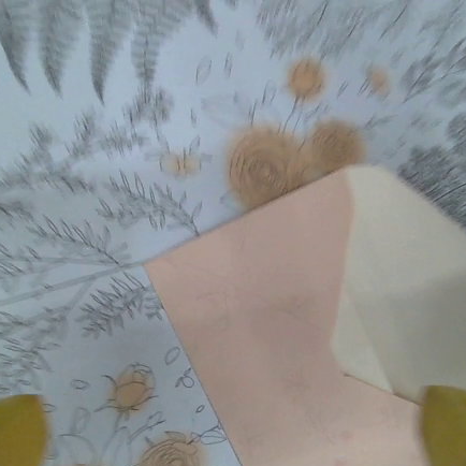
Prompt: How far past the fingertips, in the pointing direction, is the salmon-pink envelope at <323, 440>?
Response: 7.3 centimeters

Prompt: Operator check: the salmon-pink envelope left or right of TCP?
Response: Right

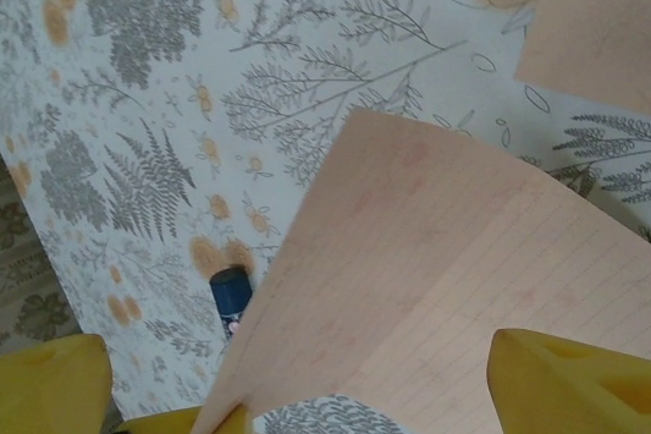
Prompt: How far past the fingertips, in the pointing direction, is the dark blue cylindrical tube?
Response: 19.6 centimeters

Prompt: Operator check: the dark blue cylindrical tube left or right of TCP?
Response: Left

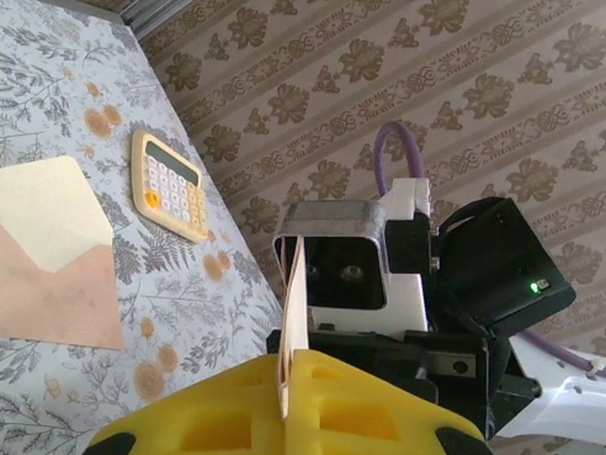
Prompt: How far past the fingertips, in the pointing direction, is the envelope at <31, 266>?
Response: 26.6 centimeters

Prompt: Operator check: the envelope at <31, 266> left or right of TCP?
Response: Left

